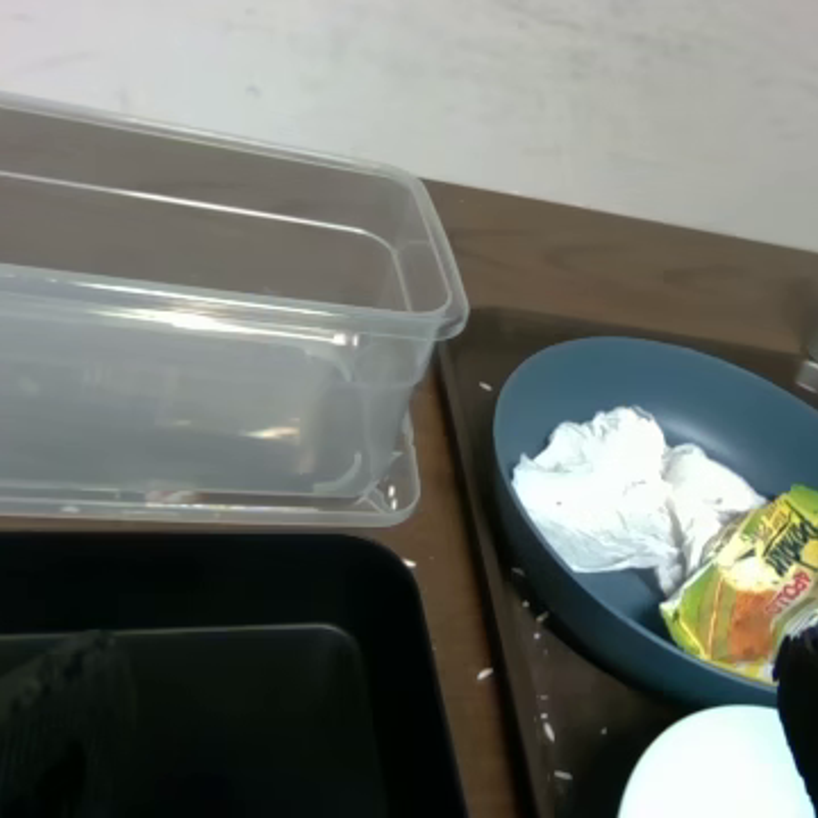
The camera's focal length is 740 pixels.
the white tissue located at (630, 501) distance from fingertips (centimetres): 24.4
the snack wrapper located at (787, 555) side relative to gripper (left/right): right
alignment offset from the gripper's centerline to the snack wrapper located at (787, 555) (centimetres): right by 14.9, down by 12.8
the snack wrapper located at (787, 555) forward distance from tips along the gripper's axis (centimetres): 19.4
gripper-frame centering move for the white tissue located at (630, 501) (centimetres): right by 7.9, down by 10.7
